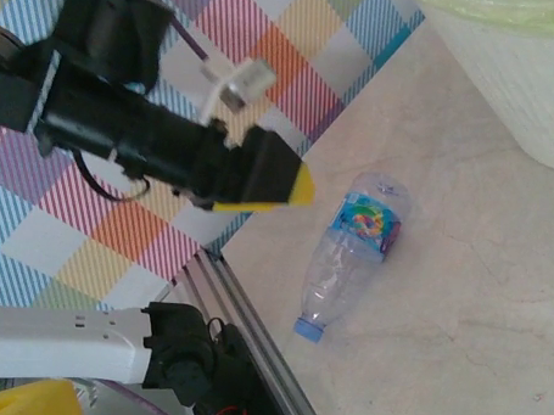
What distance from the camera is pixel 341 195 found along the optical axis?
654 mm

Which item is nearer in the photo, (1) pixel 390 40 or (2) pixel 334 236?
(2) pixel 334 236

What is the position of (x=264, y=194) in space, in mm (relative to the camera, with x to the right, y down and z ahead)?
(-8, -10, 353)

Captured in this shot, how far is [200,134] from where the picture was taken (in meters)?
0.371

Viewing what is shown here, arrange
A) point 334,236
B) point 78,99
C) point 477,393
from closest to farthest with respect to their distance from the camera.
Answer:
1. point 78,99
2. point 477,393
3. point 334,236

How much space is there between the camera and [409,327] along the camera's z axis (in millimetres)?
461

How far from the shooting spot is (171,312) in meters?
0.513

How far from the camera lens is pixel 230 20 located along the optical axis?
0.716 m

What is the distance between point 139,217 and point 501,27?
609 mm

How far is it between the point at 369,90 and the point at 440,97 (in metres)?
0.151

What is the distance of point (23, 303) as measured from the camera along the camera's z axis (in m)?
0.757

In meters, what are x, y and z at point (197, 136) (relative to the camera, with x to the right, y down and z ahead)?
(-0.059, -0.053, 0.370)

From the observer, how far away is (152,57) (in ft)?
1.123

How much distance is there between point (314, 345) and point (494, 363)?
0.207 meters

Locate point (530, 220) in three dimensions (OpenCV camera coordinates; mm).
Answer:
(239, 13, 435)

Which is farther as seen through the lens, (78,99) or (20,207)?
(20,207)

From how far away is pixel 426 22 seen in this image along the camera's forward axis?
0.756 meters

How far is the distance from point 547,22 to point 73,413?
12.83 inches

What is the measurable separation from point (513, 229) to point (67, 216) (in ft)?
2.007

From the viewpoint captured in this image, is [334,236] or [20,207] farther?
[20,207]

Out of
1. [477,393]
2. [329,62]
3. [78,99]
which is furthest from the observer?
[329,62]

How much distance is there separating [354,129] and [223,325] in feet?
1.130

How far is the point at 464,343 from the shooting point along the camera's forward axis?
1.352ft
